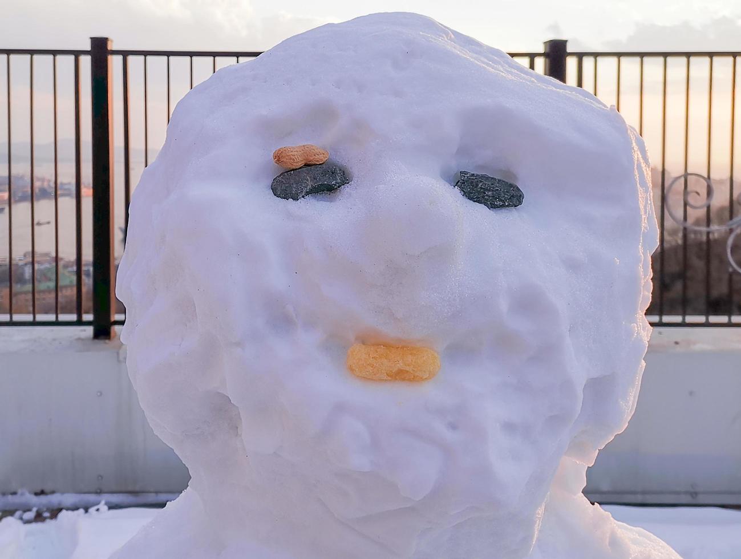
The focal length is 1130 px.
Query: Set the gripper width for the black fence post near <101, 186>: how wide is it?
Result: Somewhere near 0.07 metres.
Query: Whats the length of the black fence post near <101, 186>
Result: It's 1.10 metres long.
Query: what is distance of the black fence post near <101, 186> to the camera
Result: 4.15 metres.
